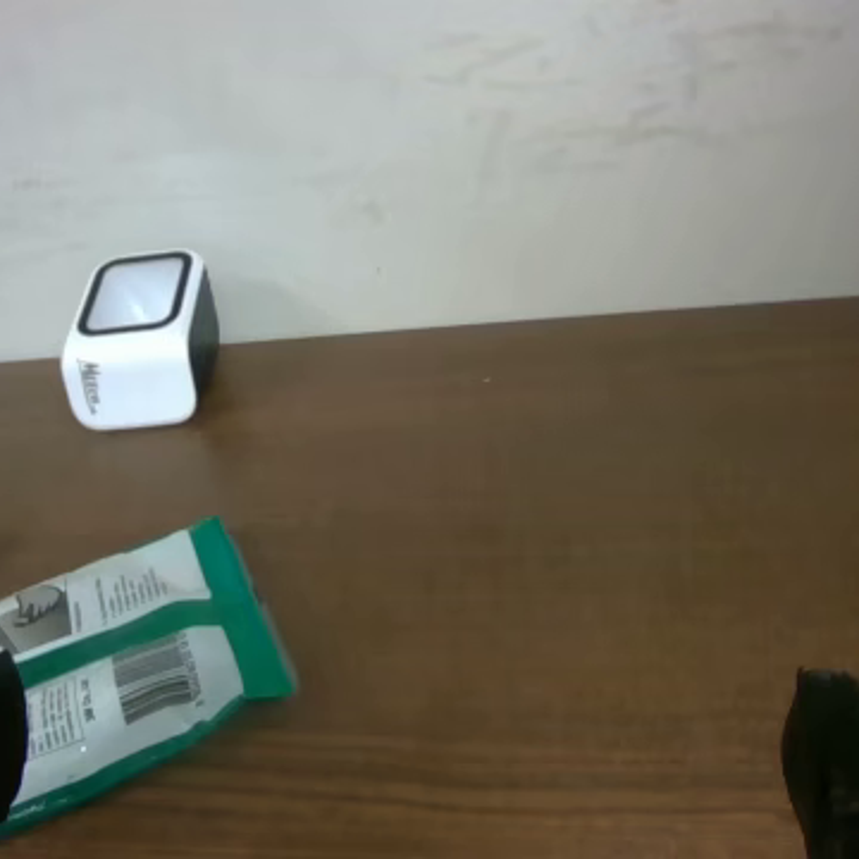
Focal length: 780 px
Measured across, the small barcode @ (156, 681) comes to 30 mm.
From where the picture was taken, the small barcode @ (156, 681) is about 310 mm away.
